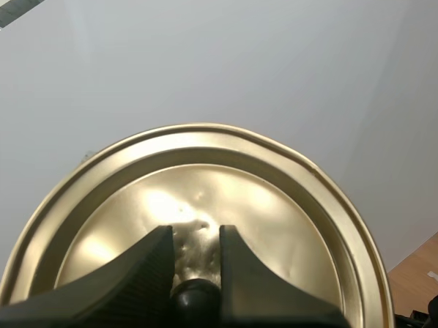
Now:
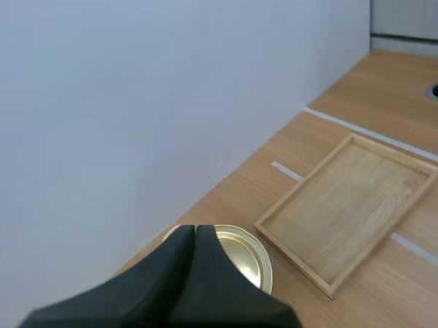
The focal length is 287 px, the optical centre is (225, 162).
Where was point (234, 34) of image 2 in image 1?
[381, 165]
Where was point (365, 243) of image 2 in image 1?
out of view
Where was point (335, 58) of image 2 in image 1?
out of view
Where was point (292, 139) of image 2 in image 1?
out of view
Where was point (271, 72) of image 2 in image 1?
[418, 188]
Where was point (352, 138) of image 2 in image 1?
out of view
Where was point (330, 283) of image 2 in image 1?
out of view
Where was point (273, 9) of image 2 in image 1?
[416, 139]
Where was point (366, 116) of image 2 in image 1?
out of view
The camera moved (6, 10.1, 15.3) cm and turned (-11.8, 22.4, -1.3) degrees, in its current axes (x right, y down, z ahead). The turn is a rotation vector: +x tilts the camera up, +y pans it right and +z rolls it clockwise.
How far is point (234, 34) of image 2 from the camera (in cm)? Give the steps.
Same point in image 1: (381, 165)
Lens distortion: small
Without the rotation = (381, 165) rotated by (11.8, -22.4, 1.3) degrees = (257, 110)
Parallax in y = 110 − 34 = 76 px
Pixels from centre = 110 − 162 = -52 px
Depth = (focal length × move down − pixels from centre × move ahead) ÷ parallax = (287 × 10.1 − (-52) × 15.3) ÷ 76 = (2898.7 − (-795.6)) ÷ 76 = 3694.3 ÷ 76 = 48.6 cm
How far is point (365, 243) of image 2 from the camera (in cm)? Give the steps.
Same point in image 1: out of view, so can't triangulate
Depth by eye ≈ 42.5 cm
